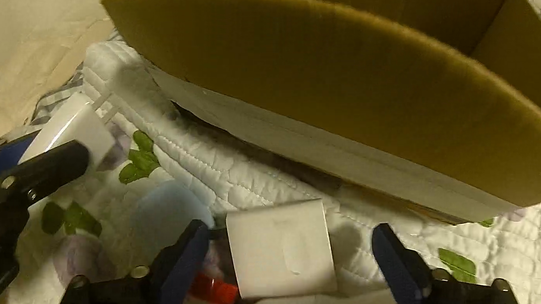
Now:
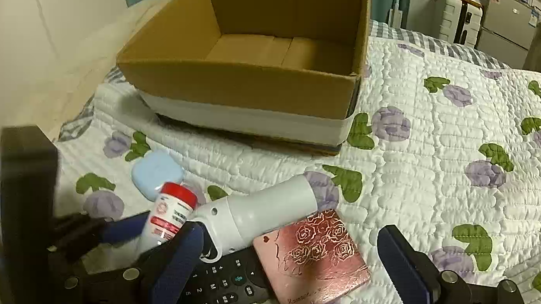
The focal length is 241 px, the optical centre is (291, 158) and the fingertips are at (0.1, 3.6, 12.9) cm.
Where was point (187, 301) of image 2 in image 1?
out of view
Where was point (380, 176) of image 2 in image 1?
[492, 269]
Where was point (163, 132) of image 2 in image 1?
[183, 143]
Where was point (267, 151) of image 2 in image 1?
[359, 208]
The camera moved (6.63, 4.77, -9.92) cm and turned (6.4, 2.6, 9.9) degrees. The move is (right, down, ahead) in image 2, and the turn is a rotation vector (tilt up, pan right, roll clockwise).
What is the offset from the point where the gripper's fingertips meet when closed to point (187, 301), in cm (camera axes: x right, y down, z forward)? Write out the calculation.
Match in image 1: out of view, so can't triangulate
Depth by eye ≈ 13.6 cm
Right of the camera ≈ -7.2 cm
Down from the camera ≈ 10.0 cm
From the fingertips = (right, down, depth) − fingertips = (-7.2, 10.0, 13.6) − (0.1, 3.6, 12.9) = (-7.3, 6.4, 0.7) cm
Between the fingers? no
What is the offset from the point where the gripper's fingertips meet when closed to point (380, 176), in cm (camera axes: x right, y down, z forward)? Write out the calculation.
Match in image 1: (492, 269)
Lens distortion: too large to triangulate
Depth by eye ≈ 20.6 cm
Right of the camera ≈ 8.0 cm
Down from the camera ≈ 1.6 cm
From the fingertips = (right, down, depth) − fingertips = (8.0, 1.6, 20.6) − (0.1, 3.6, 12.9) = (7.9, -2.0, 7.7) cm
Between the fingers? no
